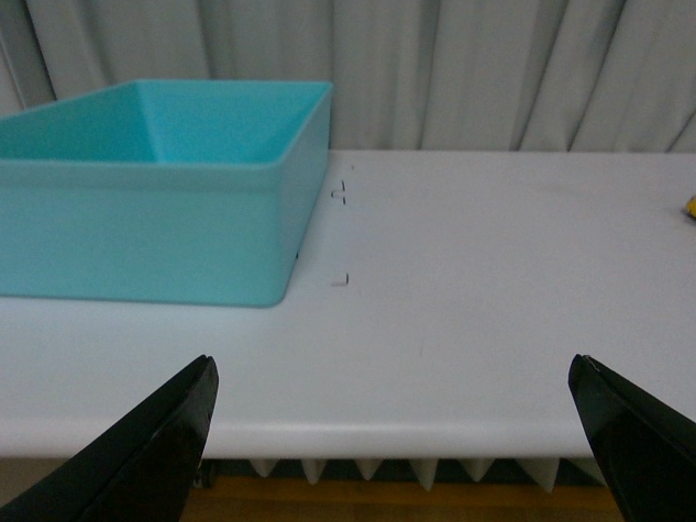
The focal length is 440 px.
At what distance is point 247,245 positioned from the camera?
0.983 feet

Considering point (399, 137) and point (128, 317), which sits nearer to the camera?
point (128, 317)

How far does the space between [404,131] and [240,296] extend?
1.234 ft

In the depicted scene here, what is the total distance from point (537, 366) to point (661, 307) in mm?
145

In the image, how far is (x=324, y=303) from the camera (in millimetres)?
340

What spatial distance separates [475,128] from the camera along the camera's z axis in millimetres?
592

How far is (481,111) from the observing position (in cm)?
58.1

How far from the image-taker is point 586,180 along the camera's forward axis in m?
0.566

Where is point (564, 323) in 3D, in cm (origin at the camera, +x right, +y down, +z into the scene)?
(16.3, 4.7, 32.9)

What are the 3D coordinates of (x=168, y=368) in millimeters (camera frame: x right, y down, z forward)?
(-117, 70, 283)

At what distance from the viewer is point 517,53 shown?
54.4 cm

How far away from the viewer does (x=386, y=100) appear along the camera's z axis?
577 mm

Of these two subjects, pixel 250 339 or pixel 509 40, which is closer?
pixel 250 339

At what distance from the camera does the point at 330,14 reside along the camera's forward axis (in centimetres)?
52.7

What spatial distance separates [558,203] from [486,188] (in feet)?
0.273

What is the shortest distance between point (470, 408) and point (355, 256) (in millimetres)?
184

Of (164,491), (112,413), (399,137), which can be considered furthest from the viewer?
(399,137)
